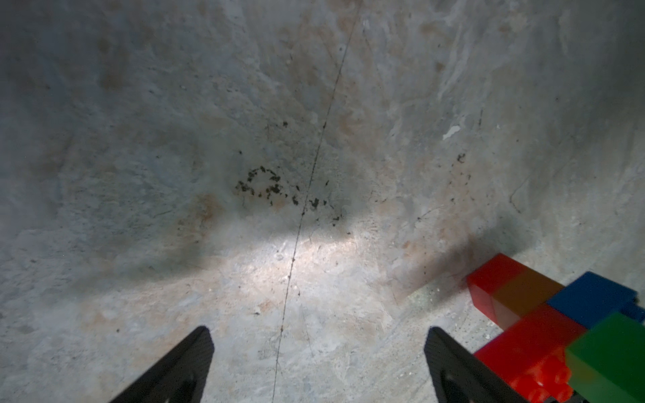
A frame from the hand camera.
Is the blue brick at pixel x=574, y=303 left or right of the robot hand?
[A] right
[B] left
[A] right
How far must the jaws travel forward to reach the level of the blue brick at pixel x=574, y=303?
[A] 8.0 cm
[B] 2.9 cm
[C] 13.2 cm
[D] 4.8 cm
[B] 2.9 cm
